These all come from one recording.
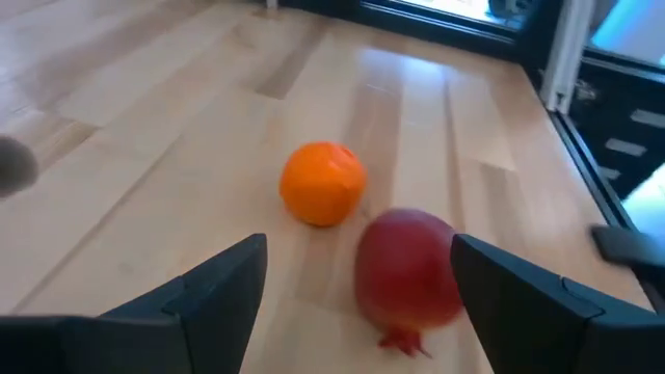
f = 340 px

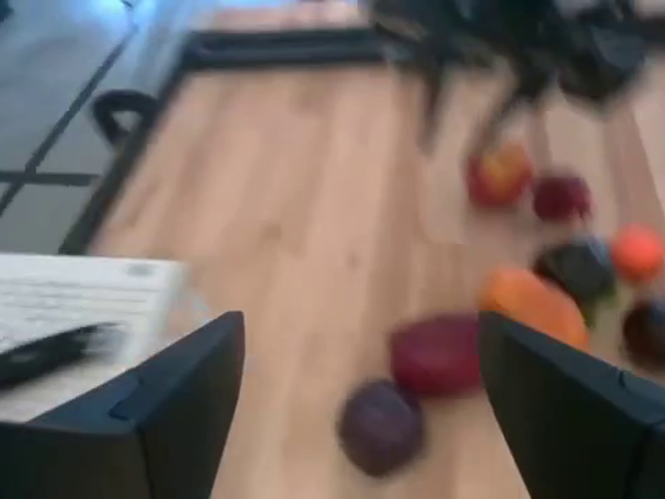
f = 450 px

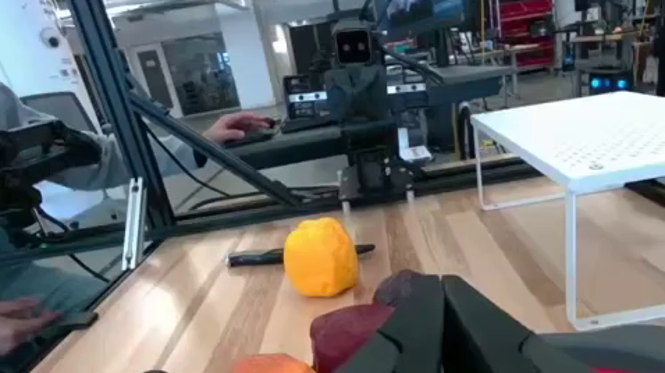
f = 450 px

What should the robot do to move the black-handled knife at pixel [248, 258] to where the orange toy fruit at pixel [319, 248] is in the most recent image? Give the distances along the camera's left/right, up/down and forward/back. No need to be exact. 117 millimeters right; 22 millimeters up; 131 millimeters back
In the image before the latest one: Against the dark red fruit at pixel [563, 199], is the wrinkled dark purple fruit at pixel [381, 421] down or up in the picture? down
